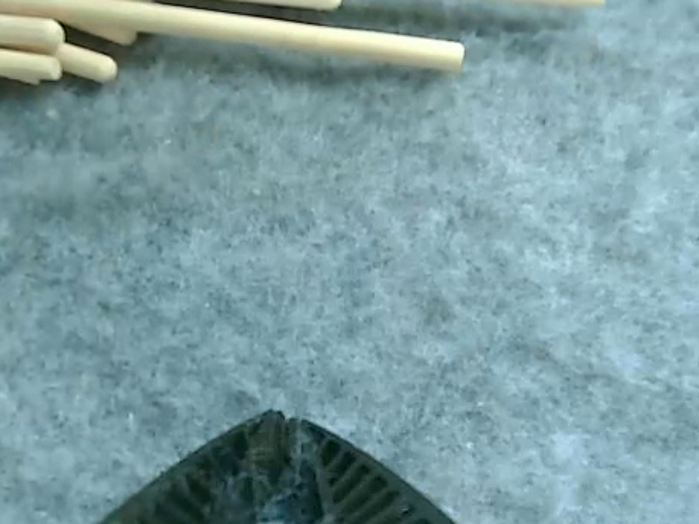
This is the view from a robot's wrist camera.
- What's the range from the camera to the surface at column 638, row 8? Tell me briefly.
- 15.6 cm from the camera.
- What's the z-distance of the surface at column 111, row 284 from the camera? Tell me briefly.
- Close to 14.2 cm.
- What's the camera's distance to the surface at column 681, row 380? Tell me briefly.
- Maybe 13.8 cm.
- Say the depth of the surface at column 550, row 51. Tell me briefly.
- About 15.3 cm.
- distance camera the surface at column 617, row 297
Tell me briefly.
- 14.1 cm from the camera.
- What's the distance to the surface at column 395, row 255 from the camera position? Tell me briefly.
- Approximately 14.3 cm.
